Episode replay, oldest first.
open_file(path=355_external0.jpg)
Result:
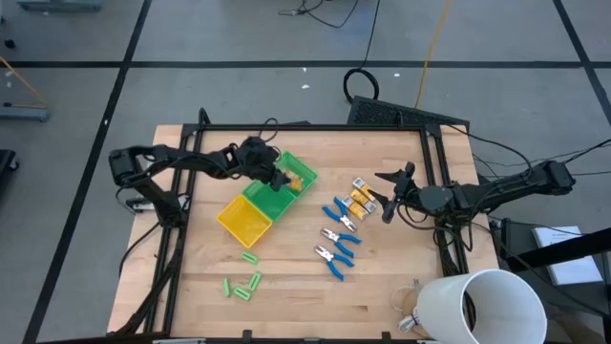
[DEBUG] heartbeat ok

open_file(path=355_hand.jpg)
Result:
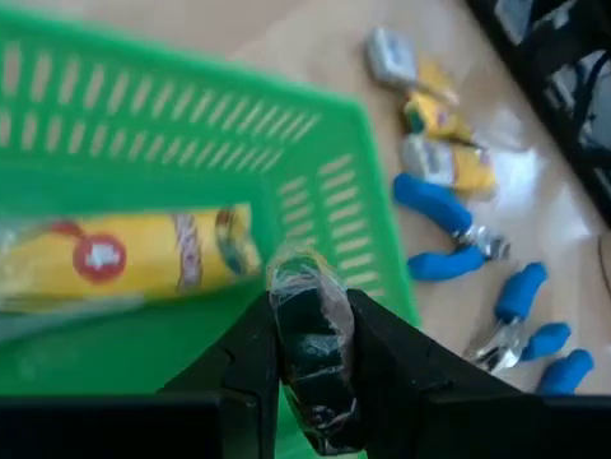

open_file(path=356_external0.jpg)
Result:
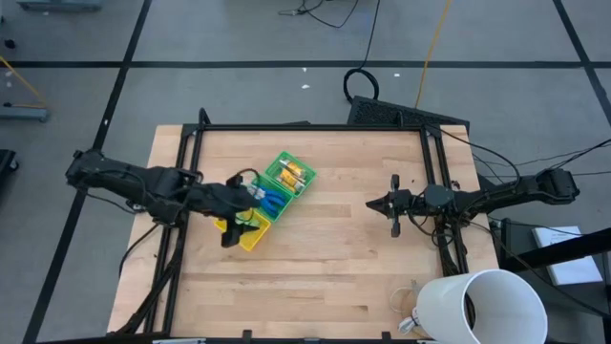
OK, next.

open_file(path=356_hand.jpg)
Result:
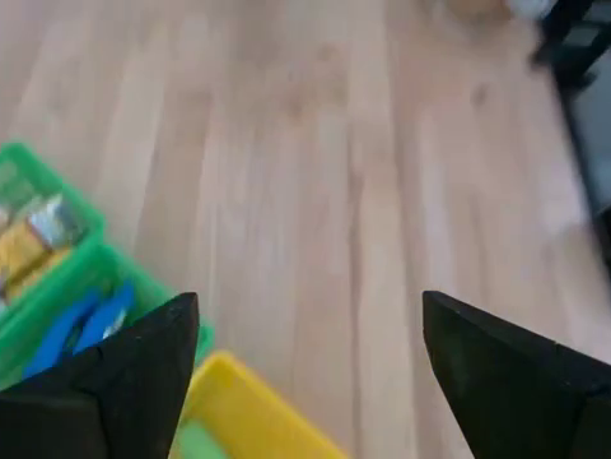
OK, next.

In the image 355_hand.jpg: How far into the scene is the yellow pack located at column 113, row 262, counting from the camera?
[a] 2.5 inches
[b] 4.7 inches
b
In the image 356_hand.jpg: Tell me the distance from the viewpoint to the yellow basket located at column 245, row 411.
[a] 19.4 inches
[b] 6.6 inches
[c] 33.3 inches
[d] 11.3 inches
d
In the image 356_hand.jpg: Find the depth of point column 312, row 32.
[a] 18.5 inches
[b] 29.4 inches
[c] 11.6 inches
a
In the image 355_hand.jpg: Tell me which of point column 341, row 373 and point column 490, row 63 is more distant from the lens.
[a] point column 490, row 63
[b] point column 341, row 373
a
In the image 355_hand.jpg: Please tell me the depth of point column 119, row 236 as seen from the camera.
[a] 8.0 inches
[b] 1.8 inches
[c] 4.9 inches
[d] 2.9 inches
c
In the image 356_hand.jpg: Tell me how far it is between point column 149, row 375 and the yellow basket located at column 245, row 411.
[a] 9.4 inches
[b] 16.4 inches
a
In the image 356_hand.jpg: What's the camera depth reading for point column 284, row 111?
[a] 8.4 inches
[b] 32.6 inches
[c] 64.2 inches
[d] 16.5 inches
d
